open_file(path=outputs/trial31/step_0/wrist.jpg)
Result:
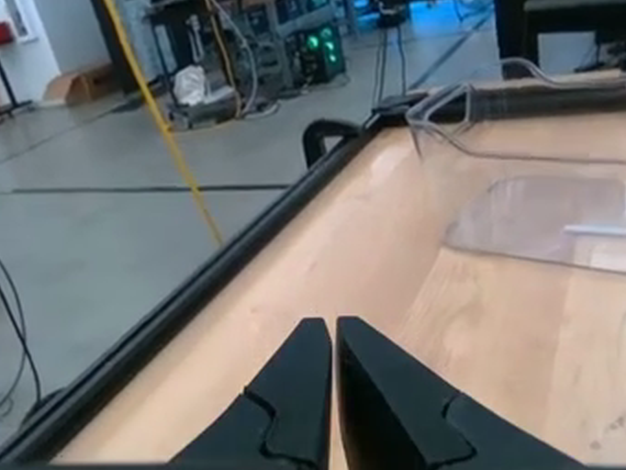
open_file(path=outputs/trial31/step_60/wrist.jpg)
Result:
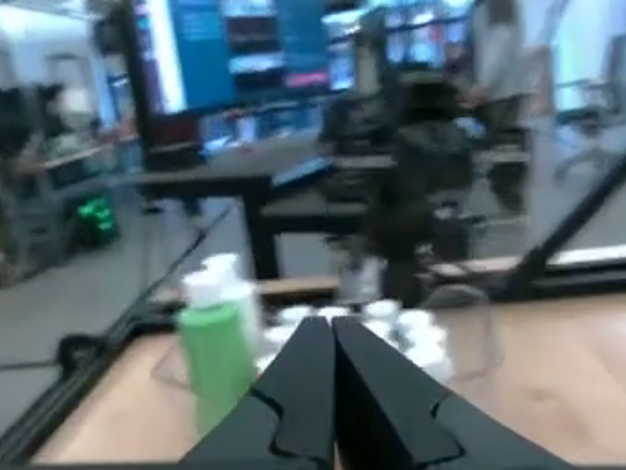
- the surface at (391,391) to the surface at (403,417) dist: 0.7 cm
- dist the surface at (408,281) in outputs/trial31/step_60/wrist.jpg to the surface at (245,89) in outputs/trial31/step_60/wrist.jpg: 83.7 cm
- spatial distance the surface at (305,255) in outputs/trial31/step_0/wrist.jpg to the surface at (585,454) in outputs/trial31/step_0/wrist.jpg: 29.5 cm
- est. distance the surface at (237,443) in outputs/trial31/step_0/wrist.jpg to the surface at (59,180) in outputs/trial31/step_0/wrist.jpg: 469.1 cm
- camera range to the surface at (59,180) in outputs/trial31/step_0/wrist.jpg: 433.1 cm
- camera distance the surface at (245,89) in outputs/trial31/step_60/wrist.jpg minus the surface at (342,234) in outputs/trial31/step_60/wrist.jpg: 32.1 cm
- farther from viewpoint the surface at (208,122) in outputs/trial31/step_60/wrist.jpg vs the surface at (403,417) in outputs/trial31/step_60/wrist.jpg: The surface at (208,122) in outputs/trial31/step_60/wrist.jpg
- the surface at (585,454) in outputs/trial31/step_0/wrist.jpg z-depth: 28.5 cm
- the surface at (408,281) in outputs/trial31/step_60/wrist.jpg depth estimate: 77.5 cm
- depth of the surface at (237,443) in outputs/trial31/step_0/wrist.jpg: 6.1 cm
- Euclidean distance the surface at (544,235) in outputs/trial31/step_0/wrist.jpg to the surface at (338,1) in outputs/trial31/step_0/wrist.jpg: 554.7 cm
